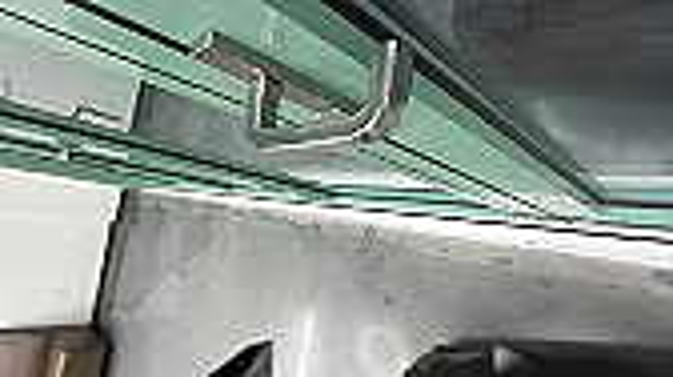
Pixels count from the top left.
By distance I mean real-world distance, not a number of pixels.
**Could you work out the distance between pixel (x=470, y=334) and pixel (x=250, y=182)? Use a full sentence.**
As the crow flies, pixel (x=470, y=334) to pixel (x=250, y=182) is 88.9 cm.

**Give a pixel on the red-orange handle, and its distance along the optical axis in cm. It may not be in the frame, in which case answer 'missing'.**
missing

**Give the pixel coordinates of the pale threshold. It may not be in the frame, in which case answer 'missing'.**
(x=450, y=230)

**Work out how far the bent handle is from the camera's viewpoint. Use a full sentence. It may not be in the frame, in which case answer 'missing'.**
From the lens, the bent handle is about 20.6 cm away.

